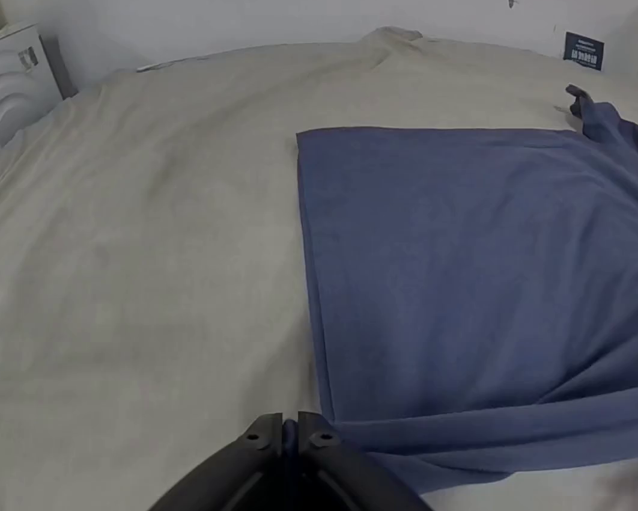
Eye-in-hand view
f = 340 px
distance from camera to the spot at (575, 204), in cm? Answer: 26.6 cm
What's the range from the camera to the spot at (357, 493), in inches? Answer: 2.5 in
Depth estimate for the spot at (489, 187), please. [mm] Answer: 287 mm
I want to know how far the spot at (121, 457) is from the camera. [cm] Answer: 15.3 cm
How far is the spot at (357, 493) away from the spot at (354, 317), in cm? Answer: 14.1 cm
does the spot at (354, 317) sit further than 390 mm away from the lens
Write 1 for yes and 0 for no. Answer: 0
